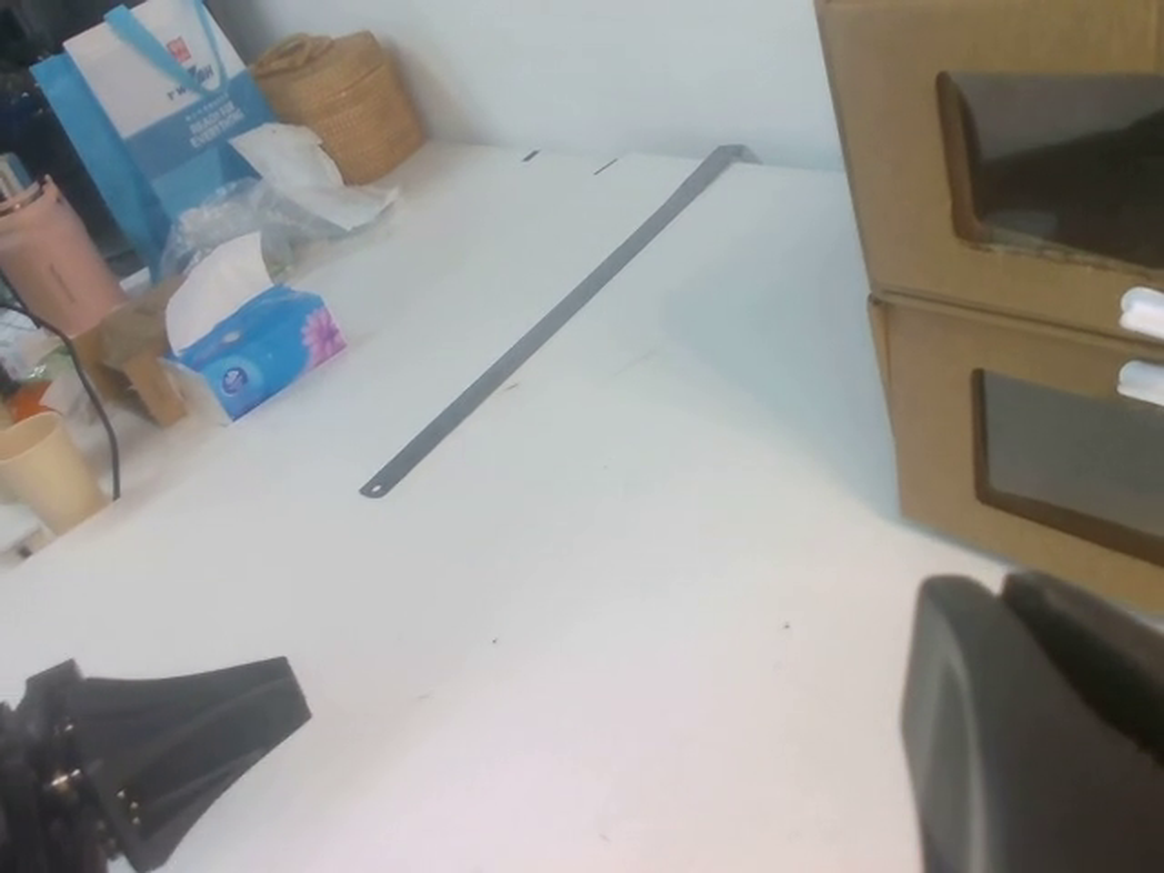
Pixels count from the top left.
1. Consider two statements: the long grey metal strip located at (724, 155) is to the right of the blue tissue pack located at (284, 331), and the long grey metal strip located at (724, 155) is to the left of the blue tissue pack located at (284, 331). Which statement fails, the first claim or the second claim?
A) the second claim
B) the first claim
A)
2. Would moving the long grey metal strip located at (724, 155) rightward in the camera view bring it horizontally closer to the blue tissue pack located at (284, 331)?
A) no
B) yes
A)
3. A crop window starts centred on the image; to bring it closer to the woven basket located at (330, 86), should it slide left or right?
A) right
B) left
B)
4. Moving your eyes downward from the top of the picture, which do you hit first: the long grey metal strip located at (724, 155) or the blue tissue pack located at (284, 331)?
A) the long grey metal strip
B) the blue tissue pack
A)
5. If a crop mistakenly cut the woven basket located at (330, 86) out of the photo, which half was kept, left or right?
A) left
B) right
B)
